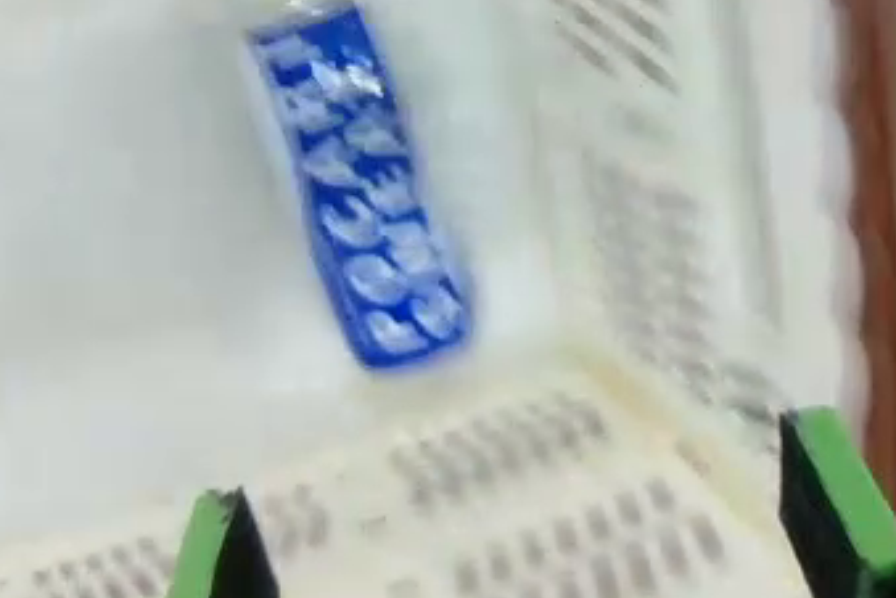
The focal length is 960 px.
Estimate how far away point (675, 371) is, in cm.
31.0
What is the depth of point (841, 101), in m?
0.18
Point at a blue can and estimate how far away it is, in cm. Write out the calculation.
Location: (358, 186)
Endpoints: (295, 13), (424, 360)
Size in pixels = √((424 − 295)² + (360 − 13)²) = 370 px
Actual size ≈ 11.8 cm
Depth = focal length × actual size / size in pixels = 960 × 11.8 / 370 = 30.6 cm
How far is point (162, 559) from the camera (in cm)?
32.4
